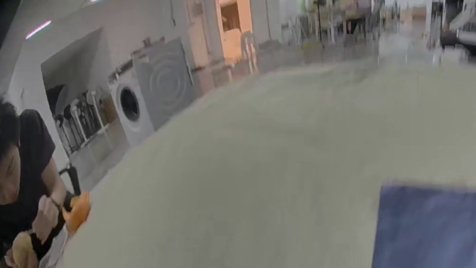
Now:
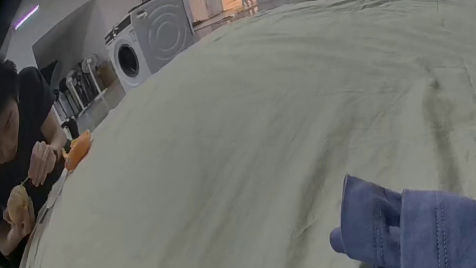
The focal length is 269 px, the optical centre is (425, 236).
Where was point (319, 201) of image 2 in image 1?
out of view
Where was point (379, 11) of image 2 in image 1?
[361, 90]
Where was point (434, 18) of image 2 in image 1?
[414, 99]
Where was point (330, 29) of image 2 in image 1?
[314, 114]
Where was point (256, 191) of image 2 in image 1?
out of view
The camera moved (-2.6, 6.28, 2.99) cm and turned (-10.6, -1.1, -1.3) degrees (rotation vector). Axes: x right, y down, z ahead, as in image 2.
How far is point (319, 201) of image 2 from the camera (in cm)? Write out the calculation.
In image 1: out of view, so can't triangulate
Depth by eye: about 16.2 cm
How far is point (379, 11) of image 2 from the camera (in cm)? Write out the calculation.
In image 1: (361, 90)
Lens distortion: too large to triangulate
Depth by eye: about 46.6 cm
